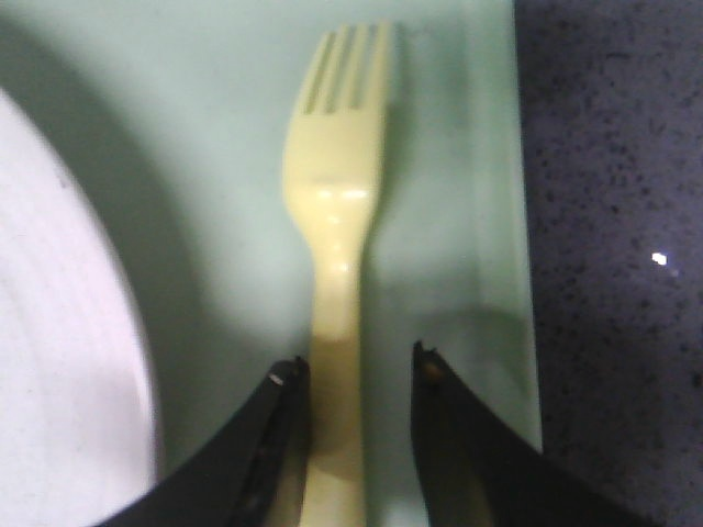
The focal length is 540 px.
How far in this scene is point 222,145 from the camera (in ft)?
0.447

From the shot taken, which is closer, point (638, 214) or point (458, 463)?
point (458, 463)

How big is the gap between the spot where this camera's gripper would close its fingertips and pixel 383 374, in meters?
0.019

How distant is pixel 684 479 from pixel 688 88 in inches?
3.82

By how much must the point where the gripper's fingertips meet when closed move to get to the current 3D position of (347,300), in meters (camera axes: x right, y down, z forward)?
(-0.003, -0.021, 0.007)

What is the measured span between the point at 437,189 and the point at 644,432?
0.079 m

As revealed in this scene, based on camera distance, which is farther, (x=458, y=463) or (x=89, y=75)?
(x=89, y=75)

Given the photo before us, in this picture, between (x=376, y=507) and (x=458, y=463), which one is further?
(x=376, y=507)

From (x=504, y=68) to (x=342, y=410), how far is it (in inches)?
3.48

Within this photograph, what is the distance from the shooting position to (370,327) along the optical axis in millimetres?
135

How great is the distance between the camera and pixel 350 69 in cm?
13.0

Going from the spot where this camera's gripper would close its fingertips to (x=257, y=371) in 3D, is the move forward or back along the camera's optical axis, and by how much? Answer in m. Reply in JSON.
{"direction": "forward", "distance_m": 0.019}

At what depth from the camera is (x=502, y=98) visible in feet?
0.428

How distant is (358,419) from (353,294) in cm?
2.8

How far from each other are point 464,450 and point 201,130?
99 millimetres

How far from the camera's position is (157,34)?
0.449 feet

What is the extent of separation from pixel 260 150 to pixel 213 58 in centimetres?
2.6

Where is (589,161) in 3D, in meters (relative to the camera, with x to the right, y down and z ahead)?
(0.060, -0.022, 0.136)

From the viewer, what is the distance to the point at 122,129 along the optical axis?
0.136 m

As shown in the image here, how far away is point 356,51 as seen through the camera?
0.430ft

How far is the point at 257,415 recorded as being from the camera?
8.9cm

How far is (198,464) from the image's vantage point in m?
0.075

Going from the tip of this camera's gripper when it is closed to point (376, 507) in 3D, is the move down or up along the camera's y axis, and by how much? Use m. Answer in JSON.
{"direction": "down", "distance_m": 0.031}

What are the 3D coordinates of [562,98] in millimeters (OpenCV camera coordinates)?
(54, -38, 137)

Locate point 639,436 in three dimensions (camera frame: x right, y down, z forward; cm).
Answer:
(7.2, 4.6, 13.5)
